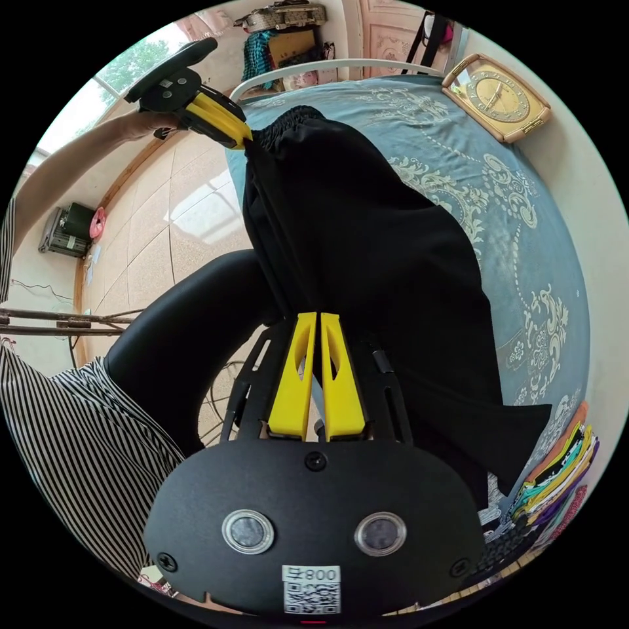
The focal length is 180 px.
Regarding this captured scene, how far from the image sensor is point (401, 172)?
296 mm

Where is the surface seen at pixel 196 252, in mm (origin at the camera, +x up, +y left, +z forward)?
(440, 800, 1010)

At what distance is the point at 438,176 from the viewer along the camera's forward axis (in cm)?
27.7

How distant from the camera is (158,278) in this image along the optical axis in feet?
3.31

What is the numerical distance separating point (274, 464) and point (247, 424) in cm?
2.0

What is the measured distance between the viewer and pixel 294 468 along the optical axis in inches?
1.66

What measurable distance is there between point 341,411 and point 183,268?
1.36m

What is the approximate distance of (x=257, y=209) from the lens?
28.4 centimetres

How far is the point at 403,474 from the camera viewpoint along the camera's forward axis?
0.04m

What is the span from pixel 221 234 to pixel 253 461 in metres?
1.27

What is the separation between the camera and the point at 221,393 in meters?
0.98

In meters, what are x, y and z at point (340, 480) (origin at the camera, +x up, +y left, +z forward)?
(-0.045, -0.006, 0.040)

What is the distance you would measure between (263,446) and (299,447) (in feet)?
0.04

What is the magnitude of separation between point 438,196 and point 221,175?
150.4 centimetres

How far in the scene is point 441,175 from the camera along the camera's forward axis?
0.902 ft

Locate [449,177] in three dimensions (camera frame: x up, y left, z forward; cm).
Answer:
(31.8, -29.6, 27.3)

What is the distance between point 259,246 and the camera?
11.30 inches
